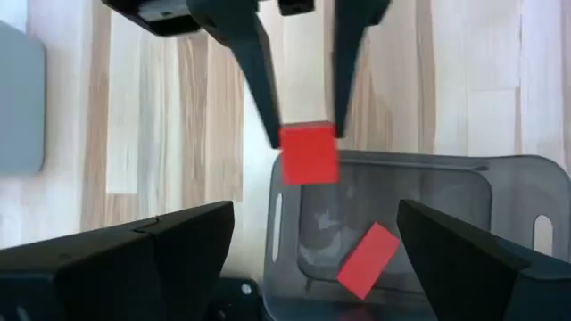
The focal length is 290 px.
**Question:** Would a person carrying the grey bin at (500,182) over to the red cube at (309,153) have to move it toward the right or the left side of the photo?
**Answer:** Left

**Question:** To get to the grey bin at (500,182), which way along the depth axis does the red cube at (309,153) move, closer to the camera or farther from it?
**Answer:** Farther

